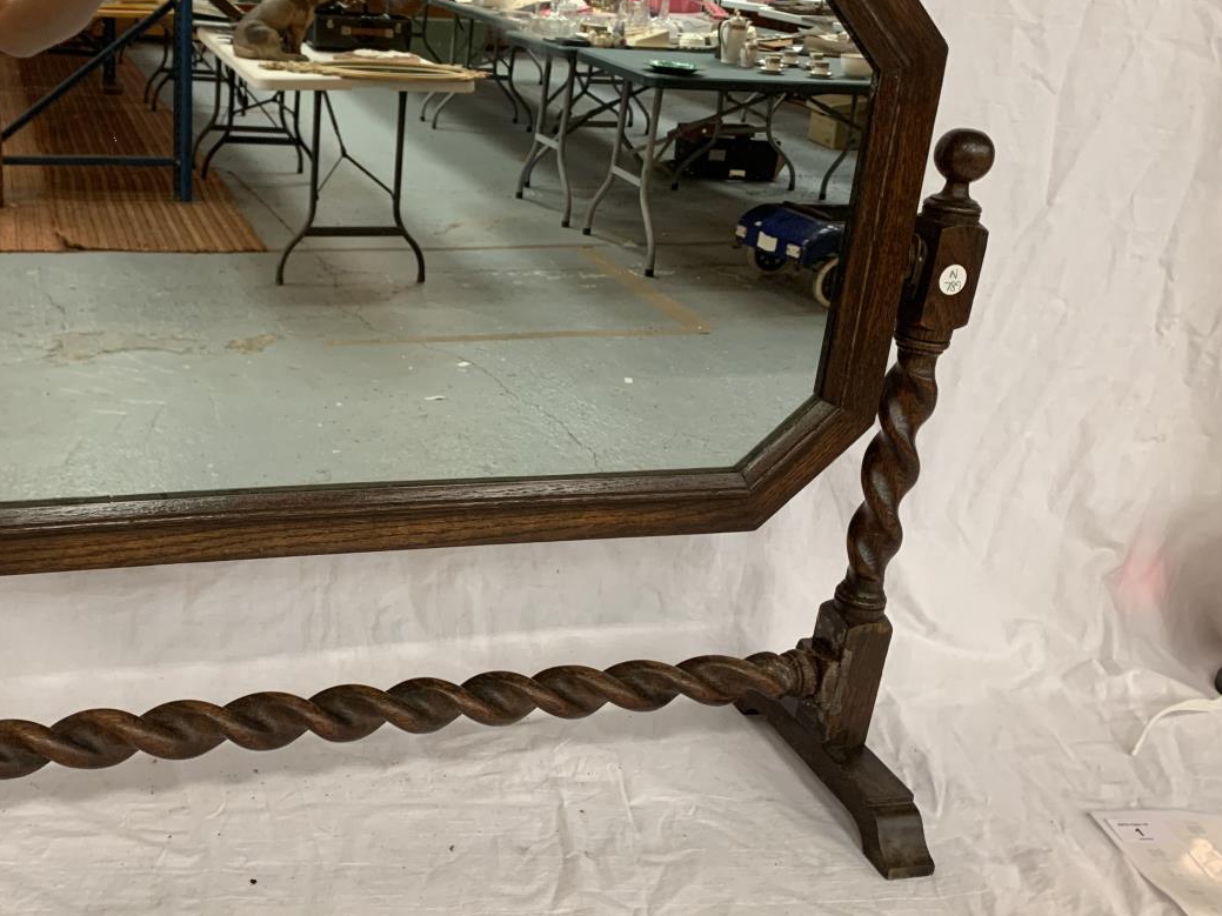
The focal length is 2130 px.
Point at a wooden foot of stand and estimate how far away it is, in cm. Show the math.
Position in the image: (857, 791)
Edges: (758, 693), (932, 873)
Span in pixels = sqrt((932 - 758)^2 + (873 - 693)^2) = 250 px
Physical span: about 16.0 cm
Depth = focal length * physical span / span in pixels = 2130 * 16.0 / 250 = 136.3 cm
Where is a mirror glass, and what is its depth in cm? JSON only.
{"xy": [346, 219], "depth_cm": 128.4}
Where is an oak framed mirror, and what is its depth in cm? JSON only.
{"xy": [300, 321], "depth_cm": 129.8}
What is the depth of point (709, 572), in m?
1.508
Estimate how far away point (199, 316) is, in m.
1.280
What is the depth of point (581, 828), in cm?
136.0
